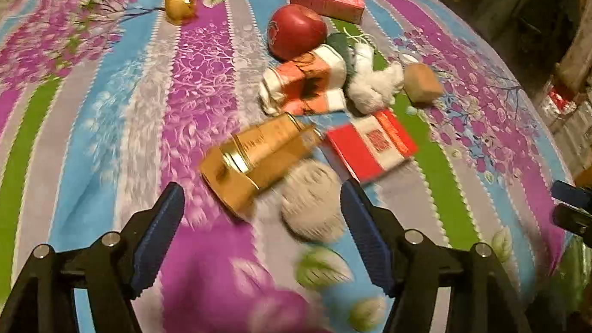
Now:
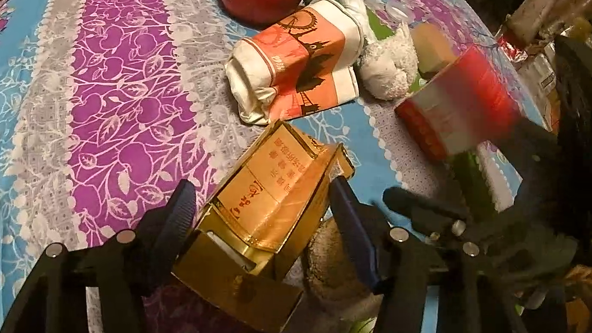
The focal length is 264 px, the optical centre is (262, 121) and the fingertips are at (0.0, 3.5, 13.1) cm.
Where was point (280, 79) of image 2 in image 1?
[287, 90]
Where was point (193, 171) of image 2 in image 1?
[231, 131]
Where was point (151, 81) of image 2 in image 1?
[217, 87]
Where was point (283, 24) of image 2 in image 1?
[294, 60]
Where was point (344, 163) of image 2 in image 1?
[315, 136]
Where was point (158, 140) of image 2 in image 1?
[215, 114]
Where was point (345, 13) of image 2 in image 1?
[336, 55]
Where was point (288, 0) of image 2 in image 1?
[308, 47]
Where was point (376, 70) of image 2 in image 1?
[356, 91]
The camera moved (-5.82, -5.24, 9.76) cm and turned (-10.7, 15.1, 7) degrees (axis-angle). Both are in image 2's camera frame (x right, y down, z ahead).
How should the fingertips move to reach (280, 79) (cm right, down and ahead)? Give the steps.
Match in image 1: (287, 90)
Lens distortion: small
With the camera's turn undone = (287, 90) rotated by (10.7, -15.1, -7) degrees = (209, 39)
Shift in x = 209 - 280 = -71 px
Pixels from centre = 209 - 262 = -53 px
Depth = (focal length * move right - pixels from centre * move ahead) / shift = (264 * (-5.82) - (-53) * 9.76) / (-71) = (-1536.48 - (-517.28)) / (-71) = -1019.2 / (-71) = 14.4 cm
Right of the camera = (x - centre x) * depth / focal length = (280 - 262) * 14.4 / 264 = 1.0 cm
Down from the camera = (y - centre y) * depth / focal length = (79 - 121) * 14.4 / 264 = -2.3 cm
Offset = (right, down, depth) - fingertips = (1.0, -2.3, 14.4) - (0.0, 3.5, 13.1) = (1.0, -5.8, 1.3) cm
Between the fingers? no
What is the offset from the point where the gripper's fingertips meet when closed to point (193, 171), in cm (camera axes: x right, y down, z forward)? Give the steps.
Match in image 1: (231, 131)
Lens distortion: small
With the camera's turn undone = (231, 131) rotated by (10.7, -15.1, -7) degrees = (154, 89)
Shift in y = 89 - 171 = -82 px
Pixels from centre = 89 - 121 = -32 px
Depth = (focal length * move down - pixels from centre * move ahead) / shift = (264 * (-5.24) - (-32) * 9.76) / (-82) = (-1383.36 - (-312.32)) / (-82) = -1071.04 / (-82) = 13.1 cm
Right of the camera: about -3.5 cm
Down from the camera: about 2.6 cm
Offset = (right, down, depth) - fingertips = (-3.5, 2.6, 13.1) - (0.0, 3.5, 13.1) = (-3.5, -0.9, 0.0) cm
Between the fingers? maybe
